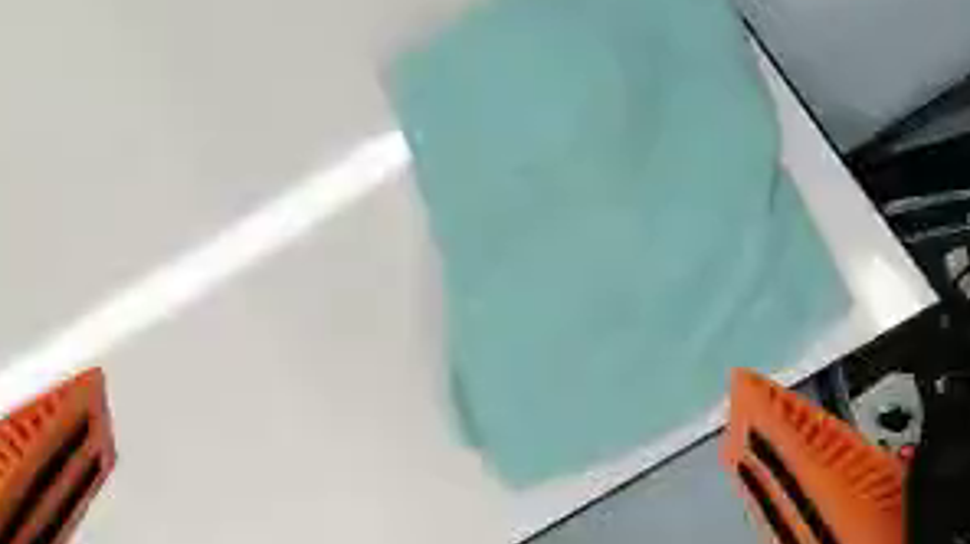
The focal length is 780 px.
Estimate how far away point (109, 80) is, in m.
0.434
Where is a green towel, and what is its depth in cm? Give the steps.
Pixel: (627, 240)
Opposite edges: (438, 240), (775, 112)
Apparent size = sqrt((775 - 438)^2 + (240 - 112)^2) = 360 px
Actual size ≈ 16.8 cm
Distance = focal length * actual size / apparent size = 780 * 16.8 / 360 = 36.4 cm
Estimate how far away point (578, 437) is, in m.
0.370
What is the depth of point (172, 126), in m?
0.426
